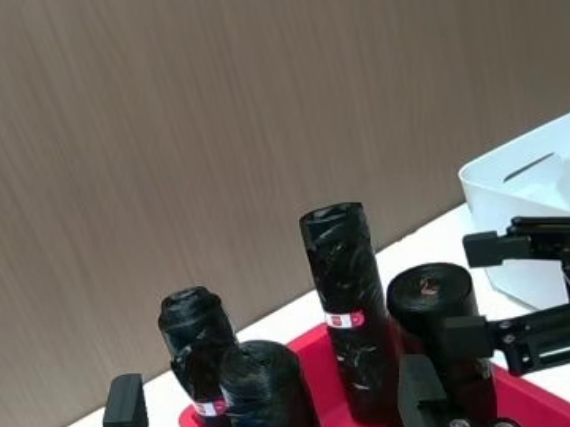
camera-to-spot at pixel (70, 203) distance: 52.9 cm.
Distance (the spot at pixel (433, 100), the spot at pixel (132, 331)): 40.8 cm.
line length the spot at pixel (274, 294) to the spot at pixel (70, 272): 21.5 cm.
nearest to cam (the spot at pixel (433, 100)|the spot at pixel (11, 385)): The spot at pixel (11, 385).
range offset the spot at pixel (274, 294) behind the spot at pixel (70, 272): 11.6 cm.
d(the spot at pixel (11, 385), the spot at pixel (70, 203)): 16.8 cm.
